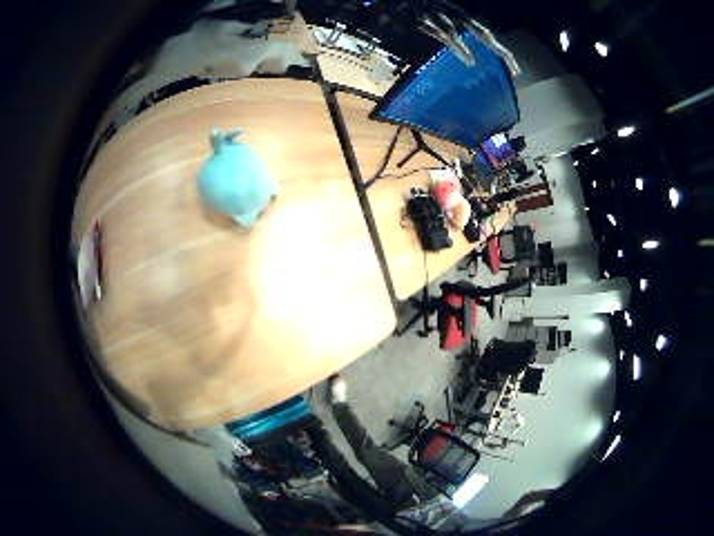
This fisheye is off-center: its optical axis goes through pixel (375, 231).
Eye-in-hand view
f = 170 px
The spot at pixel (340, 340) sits 0.310 meters from the camera.
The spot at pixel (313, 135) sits 0.336 meters from the camera.
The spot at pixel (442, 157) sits 0.791 meters from the camera.
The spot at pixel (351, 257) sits 0.352 meters from the camera.
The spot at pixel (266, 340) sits 0.232 meters from the camera.
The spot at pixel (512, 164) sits 1.006 meters from the camera.
